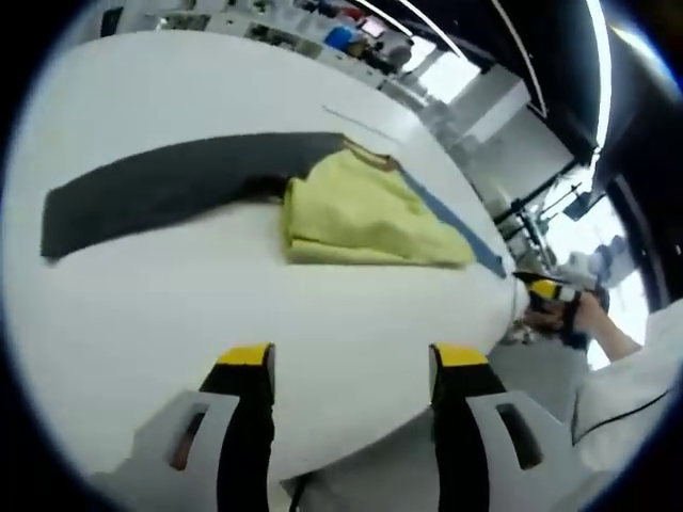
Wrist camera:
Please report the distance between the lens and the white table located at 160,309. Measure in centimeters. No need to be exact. 12 centimeters
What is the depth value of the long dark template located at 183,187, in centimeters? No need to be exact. 17 centimeters
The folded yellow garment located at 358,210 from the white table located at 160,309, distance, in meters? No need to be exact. 0.21 meters
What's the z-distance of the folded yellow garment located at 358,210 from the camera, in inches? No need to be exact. 10 inches
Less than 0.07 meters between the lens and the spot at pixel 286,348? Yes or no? no
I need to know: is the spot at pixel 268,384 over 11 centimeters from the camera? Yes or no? no
